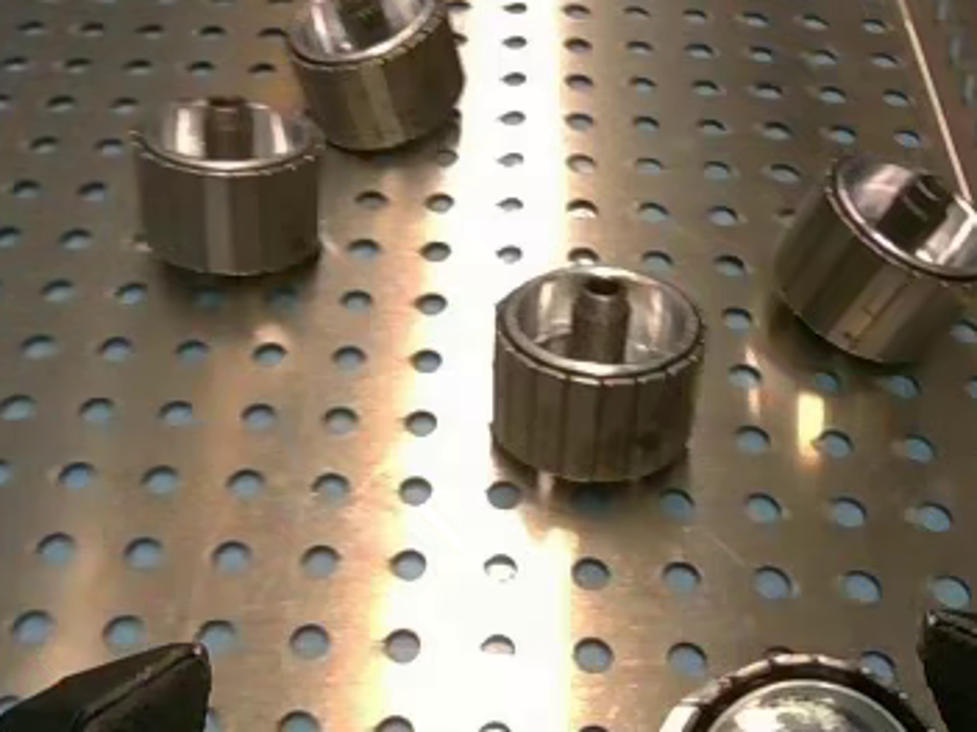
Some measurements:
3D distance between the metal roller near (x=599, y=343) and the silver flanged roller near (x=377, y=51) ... 89 millimeters.
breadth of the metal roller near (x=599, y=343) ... 33 millimeters.
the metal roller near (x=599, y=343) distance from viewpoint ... 183 millimeters.
